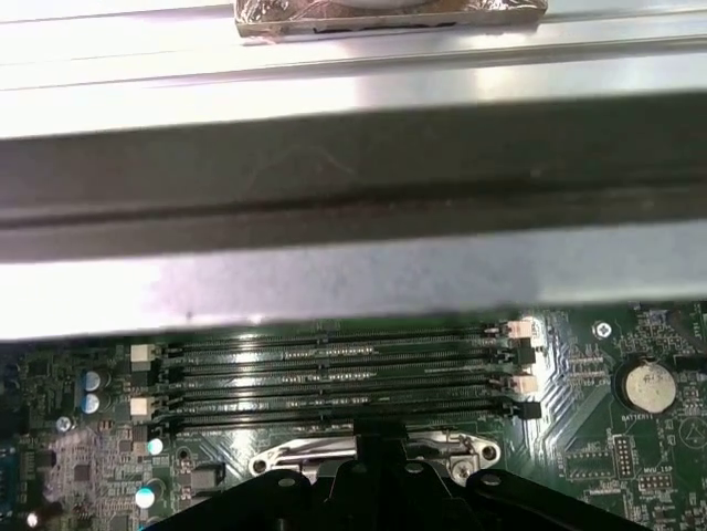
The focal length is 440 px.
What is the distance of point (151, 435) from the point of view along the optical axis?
169 mm

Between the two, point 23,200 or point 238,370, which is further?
point 238,370

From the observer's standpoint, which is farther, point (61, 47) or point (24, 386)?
point (61, 47)

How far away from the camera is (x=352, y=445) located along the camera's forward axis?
0.578 feet

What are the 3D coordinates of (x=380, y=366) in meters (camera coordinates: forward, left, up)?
(0.184, -0.011, -0.040)

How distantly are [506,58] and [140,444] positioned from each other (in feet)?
0.84

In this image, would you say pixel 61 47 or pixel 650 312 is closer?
pixel 650 312

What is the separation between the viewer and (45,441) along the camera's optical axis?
0.609 ft

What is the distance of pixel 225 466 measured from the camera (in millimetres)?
182

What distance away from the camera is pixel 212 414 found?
18.4 cm

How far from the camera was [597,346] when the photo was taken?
0.605 ft

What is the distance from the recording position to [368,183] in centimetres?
3.9

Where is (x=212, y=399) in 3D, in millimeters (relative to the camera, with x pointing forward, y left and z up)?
(184, 60, -55)

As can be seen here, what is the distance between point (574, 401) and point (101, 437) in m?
0.20

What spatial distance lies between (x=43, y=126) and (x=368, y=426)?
0.22 meters

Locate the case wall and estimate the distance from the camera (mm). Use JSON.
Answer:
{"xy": [333, 166], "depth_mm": 38}

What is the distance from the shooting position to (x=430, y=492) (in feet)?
0.33

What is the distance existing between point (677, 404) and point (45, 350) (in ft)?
0.89
